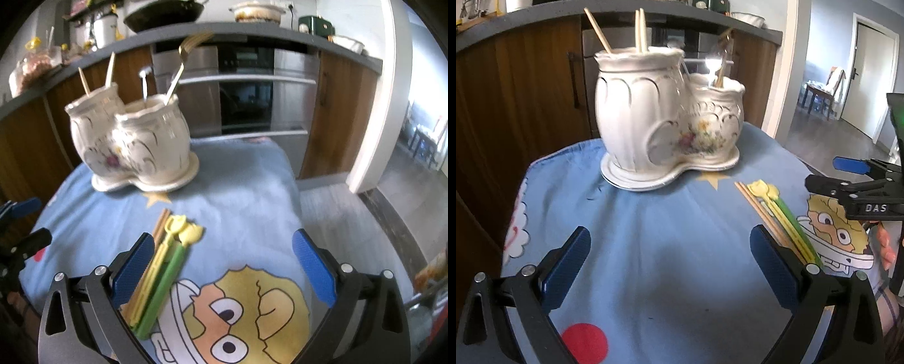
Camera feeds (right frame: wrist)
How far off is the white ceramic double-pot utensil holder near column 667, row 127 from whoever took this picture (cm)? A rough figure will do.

17 centimeters

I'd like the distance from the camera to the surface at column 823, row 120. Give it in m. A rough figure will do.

2.31 meters

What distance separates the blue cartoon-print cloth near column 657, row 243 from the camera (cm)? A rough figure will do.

18 centimeters

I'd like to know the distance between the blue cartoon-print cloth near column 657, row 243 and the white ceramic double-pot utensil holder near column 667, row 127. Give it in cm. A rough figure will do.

11 centimeters

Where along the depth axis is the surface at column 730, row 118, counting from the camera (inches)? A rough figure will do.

8 inches

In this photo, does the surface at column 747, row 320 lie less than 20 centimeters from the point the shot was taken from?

yes

